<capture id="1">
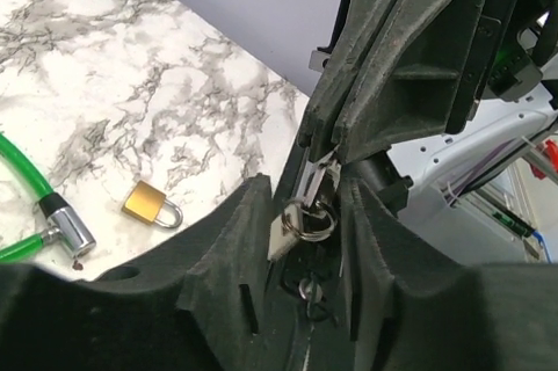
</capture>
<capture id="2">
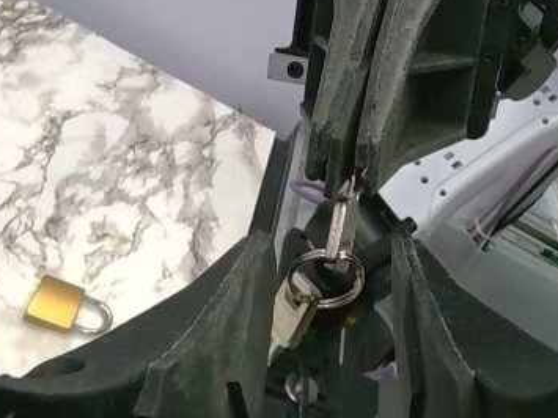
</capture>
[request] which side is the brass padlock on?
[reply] left
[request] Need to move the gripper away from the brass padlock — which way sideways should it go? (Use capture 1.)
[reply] right
